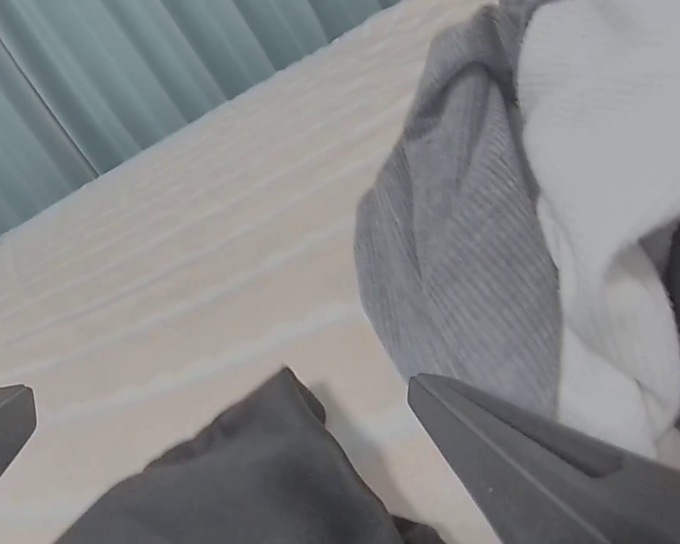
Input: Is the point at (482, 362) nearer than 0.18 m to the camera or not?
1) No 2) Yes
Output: 2
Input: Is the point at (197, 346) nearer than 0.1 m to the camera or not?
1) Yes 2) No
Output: 2
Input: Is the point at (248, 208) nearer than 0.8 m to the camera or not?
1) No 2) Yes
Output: 2
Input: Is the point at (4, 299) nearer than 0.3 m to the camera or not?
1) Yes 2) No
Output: 2
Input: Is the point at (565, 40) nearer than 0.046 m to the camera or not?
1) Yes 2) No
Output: 2
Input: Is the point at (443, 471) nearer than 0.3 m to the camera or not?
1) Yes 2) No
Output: 1
